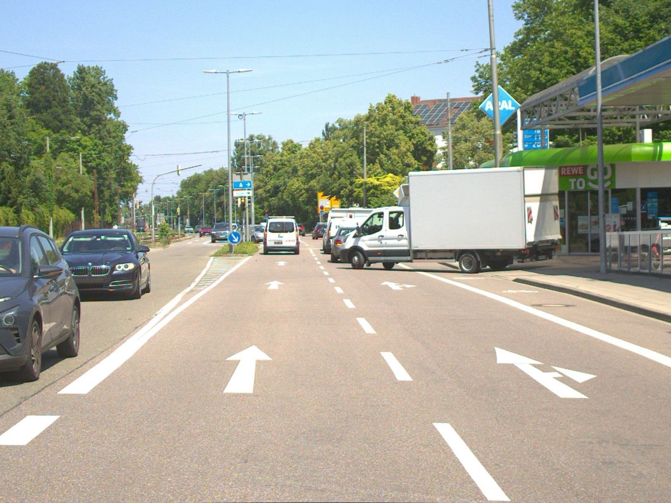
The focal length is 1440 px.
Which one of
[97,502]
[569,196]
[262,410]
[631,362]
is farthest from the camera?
[569,196]

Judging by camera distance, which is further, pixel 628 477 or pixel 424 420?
pixel 424 420

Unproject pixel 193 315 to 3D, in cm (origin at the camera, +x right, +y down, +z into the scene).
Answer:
(-226, 102, 2291)

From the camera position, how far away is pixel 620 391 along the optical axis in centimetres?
1331

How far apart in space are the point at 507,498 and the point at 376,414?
333 cm

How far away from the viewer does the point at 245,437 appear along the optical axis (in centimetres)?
1001

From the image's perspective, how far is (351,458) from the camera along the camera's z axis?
9.31 meters

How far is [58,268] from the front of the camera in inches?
559

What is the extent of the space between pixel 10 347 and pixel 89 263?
1529 centimetres

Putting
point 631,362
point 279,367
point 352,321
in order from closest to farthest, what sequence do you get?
1. point 279,367
2. point 631,362
3. point 352,321

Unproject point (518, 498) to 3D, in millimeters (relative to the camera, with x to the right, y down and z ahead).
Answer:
(1013, 1361, 8007)

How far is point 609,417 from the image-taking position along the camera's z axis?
37.7ft

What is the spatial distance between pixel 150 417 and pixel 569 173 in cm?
3673

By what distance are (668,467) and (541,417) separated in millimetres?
2300

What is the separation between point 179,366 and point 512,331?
660 centimetres

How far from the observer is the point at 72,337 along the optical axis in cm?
1520

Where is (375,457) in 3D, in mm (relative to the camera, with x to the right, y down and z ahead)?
(260, 1328, 9342)

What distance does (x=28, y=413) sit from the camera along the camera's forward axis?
11148 millimetres

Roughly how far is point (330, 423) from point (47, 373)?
12.7 feet

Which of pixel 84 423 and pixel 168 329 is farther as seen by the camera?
pixel 168 329

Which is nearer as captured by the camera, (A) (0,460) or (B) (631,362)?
(A) (0,460)

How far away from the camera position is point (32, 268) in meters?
14.8

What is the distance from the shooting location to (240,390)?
42.1 ft
